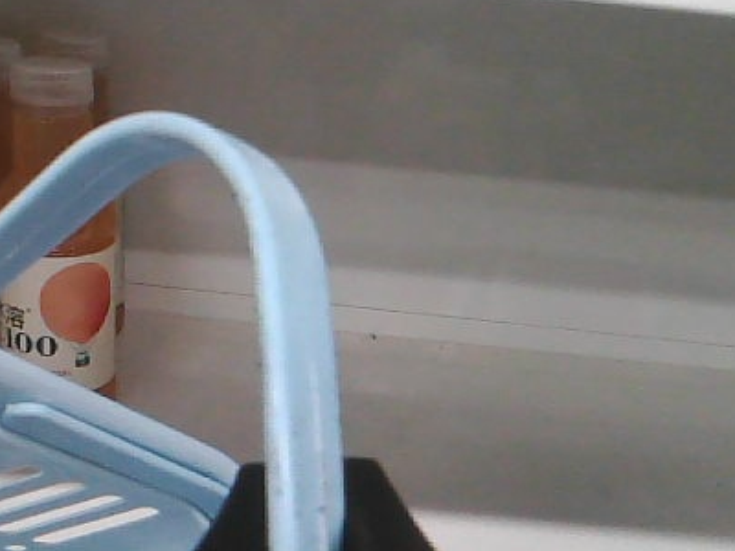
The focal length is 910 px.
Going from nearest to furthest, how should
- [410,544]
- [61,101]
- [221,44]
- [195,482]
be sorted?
[410,544], [195,482], [61,101], [221,44]

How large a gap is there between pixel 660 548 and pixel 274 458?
1.384ft

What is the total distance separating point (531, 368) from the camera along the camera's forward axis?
0.63 meters

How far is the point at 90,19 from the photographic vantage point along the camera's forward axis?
1.888 ft

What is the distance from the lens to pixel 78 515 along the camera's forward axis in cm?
22.8

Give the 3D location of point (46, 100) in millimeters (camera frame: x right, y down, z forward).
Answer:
(-165, -90, 462)

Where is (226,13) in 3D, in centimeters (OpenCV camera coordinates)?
(-9.0, -16.7, 58.1)

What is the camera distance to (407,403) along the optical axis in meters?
0.56

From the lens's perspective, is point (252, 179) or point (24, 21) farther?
point (24, 21)

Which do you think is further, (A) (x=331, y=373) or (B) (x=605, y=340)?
(B) (x=605, y=340)

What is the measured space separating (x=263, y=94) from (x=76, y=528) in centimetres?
41.4

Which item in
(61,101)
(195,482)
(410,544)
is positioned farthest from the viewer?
(61,101)

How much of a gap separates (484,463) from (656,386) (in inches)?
7.09

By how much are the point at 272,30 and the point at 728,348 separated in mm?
398

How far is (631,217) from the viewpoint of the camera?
2.123ft

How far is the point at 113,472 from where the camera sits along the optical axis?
8.19 inches

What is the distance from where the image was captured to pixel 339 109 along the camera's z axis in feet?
2.00

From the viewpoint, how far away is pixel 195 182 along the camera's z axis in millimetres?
619

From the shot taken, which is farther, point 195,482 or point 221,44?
point 221,44

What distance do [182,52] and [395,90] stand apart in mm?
141

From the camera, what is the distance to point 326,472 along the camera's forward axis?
0.317 ft

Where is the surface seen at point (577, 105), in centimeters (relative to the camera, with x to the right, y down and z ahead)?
(13.7, -11.1, 61.2)

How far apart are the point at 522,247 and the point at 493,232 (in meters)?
0.02
